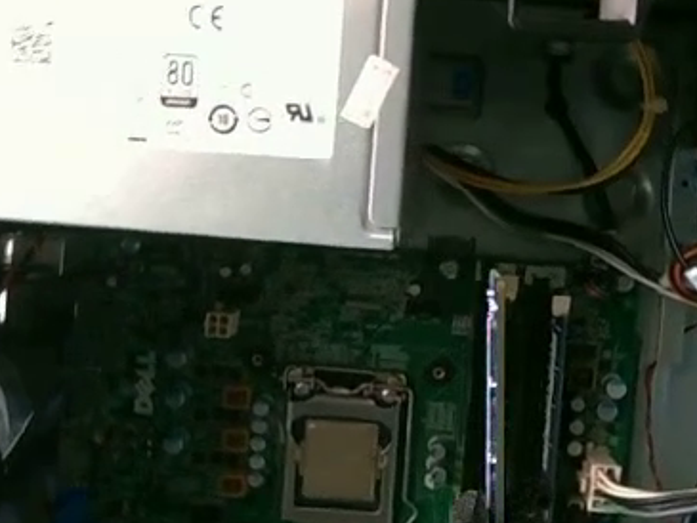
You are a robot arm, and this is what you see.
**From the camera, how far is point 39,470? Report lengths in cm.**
28.0 cm

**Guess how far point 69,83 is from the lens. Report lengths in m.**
0.177 m

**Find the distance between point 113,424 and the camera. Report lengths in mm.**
332 mm

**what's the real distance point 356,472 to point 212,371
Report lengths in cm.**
7.2 cm

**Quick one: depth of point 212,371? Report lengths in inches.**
12.8 in

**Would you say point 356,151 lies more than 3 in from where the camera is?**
yes

